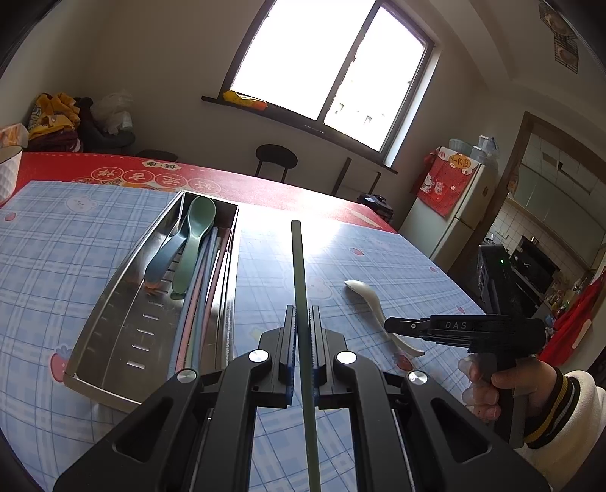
Where along the depth axis is the stool @ (276, 157), counting from the camera, in cm? Use a full sentence.
=> Relative to the camera, the stool @ (276, 157) sits at a depth of 125 cm.
Identify whichever of the steel utensil tray @ (114, 325) and the blue spoon @ (162, 257) lies farther from the camera. Use a full sentence.
=> Of the steel utensil tray @ (114, 325) and the blue spoon @ (162, 257), the more remote from the camera is the blue spoon.
Need depth of the white spoon @ (369, 298) from the camera. In cm, please. Use a full sentence.
=> The range from the camera to the white spoon @ (369, 298) is 29 cm.
How much further from the lens than the dark green chopstick @ (299, 272) is point (449, 86), in cm? Use a full sentence.
=> The depth of point (449, 86) exceeds that of the dark green chopstick @ (299, 272) by 131 cm.
Next, the distance between the blue spoon @ (162, 257) and the dark green chopstick @ (299, 272). In cm, please. Use a full sentence.
=> The direct distance between the blue spoon @ (162, 257) and the dark green chopstick @ (299, 272) works out to 15 cm.
